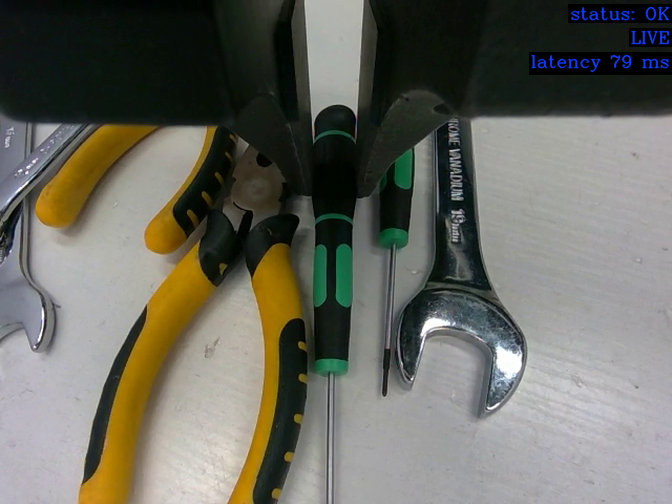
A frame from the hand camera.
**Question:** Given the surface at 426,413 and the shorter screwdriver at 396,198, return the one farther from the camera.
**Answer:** shorter screwdriver at 396,198

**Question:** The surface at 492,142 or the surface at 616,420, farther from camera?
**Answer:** surface at 492,142

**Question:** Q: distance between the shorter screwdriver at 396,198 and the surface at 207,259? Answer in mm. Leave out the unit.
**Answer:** 67

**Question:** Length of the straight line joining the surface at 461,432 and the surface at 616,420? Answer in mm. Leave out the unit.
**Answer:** 43

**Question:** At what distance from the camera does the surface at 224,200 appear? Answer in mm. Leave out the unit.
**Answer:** 150

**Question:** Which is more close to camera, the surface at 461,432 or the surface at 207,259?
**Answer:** surface at 461,432

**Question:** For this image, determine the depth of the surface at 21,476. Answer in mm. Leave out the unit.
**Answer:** 117

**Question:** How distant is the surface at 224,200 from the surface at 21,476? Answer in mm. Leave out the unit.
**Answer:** 102

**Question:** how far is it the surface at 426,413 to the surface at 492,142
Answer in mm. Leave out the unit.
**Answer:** 108

